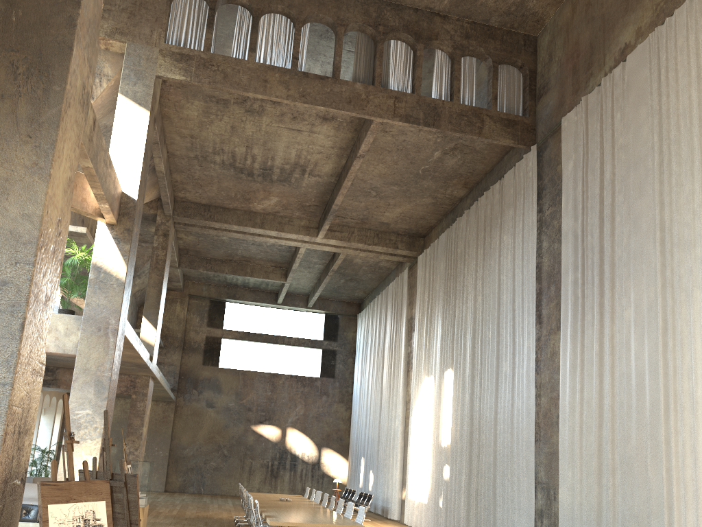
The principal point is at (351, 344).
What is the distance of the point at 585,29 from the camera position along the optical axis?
38.3 feet

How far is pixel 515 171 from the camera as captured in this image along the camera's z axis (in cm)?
1362

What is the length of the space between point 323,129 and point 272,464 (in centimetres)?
1698

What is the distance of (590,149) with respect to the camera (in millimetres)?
10738

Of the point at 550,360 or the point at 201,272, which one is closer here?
the point at 550,360

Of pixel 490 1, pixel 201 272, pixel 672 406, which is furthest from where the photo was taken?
pixel 201 272

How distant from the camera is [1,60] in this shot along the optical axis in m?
4.12

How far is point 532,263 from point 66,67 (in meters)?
9.98

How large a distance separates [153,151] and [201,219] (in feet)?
13.7

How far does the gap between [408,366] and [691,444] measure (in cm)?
1296

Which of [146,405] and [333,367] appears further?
[333,367]

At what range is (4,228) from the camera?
12.9 ft

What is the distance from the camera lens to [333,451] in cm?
2785

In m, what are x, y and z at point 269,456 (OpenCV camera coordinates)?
(-3.67, 5.03, 27.19)

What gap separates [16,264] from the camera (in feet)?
12.8

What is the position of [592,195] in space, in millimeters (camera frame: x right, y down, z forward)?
(4228, -2619, 10542)

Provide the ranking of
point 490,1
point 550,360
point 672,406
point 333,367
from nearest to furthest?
point 672,406 → point 550,360 → point 490,1 → point 333,367

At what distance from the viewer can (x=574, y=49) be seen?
12004mm

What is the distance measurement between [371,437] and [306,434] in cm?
513

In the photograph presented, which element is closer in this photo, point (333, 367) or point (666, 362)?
point (666, 362)

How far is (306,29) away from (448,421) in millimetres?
9842

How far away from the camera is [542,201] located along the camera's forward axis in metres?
12.6

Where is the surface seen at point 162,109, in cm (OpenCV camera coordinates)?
(-429, -536, 1372)
